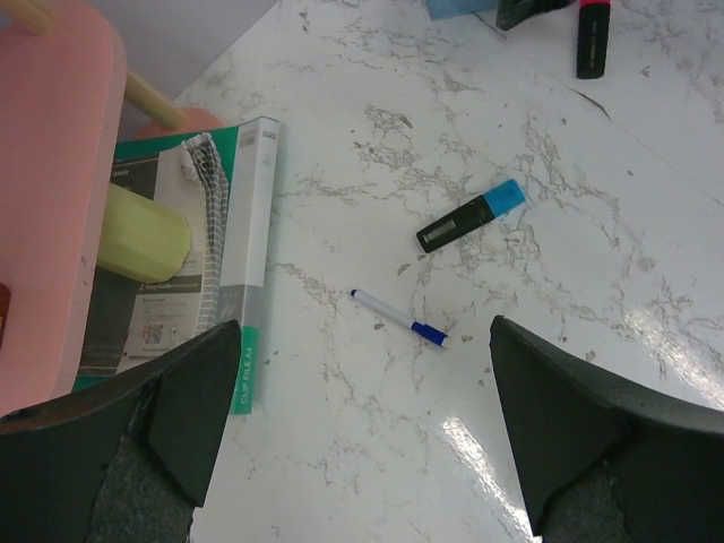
Query: In a straight line, how far is the blue-capped marker from the fingertips (m)? A rough figure will do. Answer in JSON.
Result: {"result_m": 0.30}
Query: gap between jaw tips and the green-edged book (m)? A rough figure will do. Answer in JSON.
Result: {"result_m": 0.36}
Query: gripper pushed 0.3 metres where it points... still short of the blue cap? Answer in JSON.
Result: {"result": false}
Query: Which way should I jog the tool to line it up with the blue cap, left or right? Answer in JSON.
Result: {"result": "right"}
